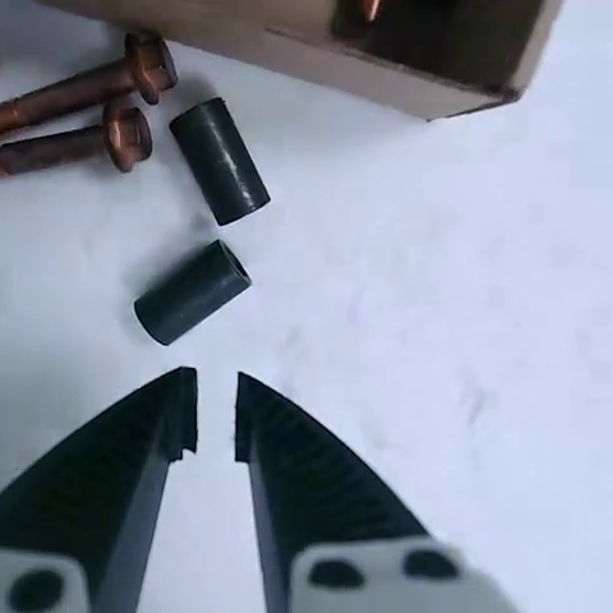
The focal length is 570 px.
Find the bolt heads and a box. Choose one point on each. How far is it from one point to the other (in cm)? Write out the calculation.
Bolt heads: pixel (125, 138), depth ~ 16.7 cm
Box: pixel (254, 28), depth ~ 13.1 cm
Difference across the image ~ 3.9 cm
Depth difference = 16.7 - 13.1 = 3.6 cm
Distance = sqrt(difference across the image**2 + depth difference**2) = sqrt(3.9**2 + 3.6**2) = 5.3 cm
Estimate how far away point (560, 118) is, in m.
0.175
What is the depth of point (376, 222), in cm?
18.4
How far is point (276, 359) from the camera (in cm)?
19.5
